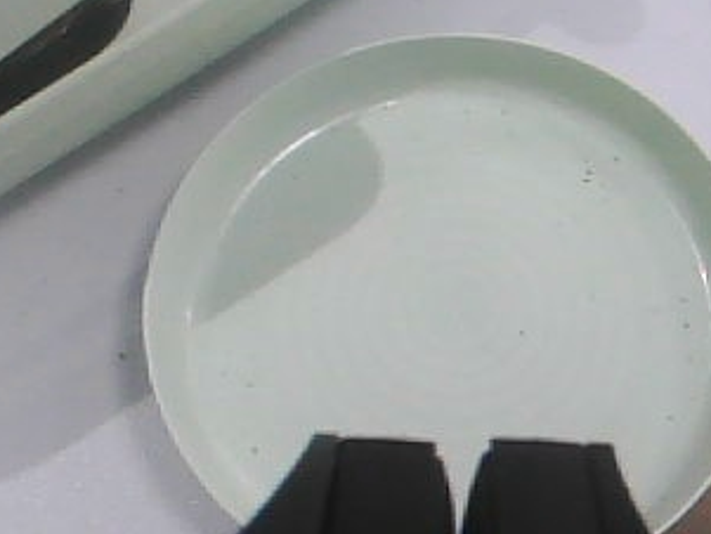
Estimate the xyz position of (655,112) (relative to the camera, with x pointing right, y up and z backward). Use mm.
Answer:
(97, 50, -367)

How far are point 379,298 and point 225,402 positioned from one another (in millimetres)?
56

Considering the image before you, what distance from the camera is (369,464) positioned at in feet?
0.36

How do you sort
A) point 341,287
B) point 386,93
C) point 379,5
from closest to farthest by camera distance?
point 341,287, point 386,93, point 379,5

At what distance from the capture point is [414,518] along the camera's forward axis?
10.1cm

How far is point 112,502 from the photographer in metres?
0.35

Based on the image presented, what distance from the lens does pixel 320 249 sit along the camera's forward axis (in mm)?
371

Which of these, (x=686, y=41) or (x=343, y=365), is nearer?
(x=343, y=365)

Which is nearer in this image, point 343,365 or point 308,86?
point 343,365

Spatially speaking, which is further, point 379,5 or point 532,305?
point 379,5

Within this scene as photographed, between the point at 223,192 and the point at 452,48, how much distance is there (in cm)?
9.0

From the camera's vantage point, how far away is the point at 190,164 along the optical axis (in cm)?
39.4

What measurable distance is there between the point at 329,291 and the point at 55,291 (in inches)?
3.41

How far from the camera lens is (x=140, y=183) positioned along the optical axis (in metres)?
0.39

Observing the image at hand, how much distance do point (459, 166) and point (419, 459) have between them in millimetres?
277

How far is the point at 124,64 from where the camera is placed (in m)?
0.35

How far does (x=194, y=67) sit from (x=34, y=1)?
0.07 metres

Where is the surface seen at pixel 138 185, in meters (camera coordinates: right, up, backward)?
(-0.071, 0.027, -0.392)

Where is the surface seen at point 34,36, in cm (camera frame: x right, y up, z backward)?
(-9.0, 6.5, -33.7)

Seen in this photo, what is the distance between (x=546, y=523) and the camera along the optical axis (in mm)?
98

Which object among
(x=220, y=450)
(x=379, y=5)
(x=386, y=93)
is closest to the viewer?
(x=220, y=450)

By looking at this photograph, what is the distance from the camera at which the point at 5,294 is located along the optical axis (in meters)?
0.38

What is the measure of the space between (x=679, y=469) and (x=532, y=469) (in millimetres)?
239
